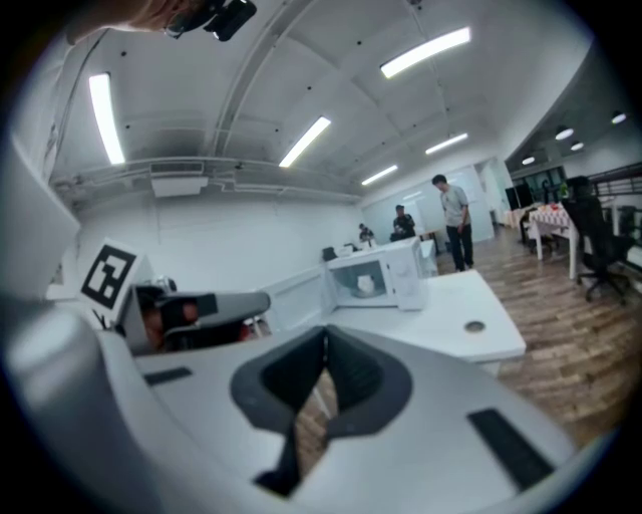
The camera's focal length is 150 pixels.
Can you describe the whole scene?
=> A grey gripper with black pads fills the foreground, with a white table and a white box with a clear front just beyond it. Behind them is a large room with a wood-look floor, white walls and bright strip lights on the ceiling. A few people are in the background, and there is a dark office chair and a table with a checked cloth on the right.
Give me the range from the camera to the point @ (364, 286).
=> 0.71 metres
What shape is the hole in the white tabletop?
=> The hole in the tabletop is round.
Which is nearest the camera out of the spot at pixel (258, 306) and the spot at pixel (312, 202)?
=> The spot at pixel (258, 306)
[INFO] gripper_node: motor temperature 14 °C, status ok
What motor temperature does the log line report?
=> The log line reports a motor temperature of 14 °C.
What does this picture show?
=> It shows a wide-angle view past a gripper into a bright indoor room with white tables, a microwave-like box and a few people.
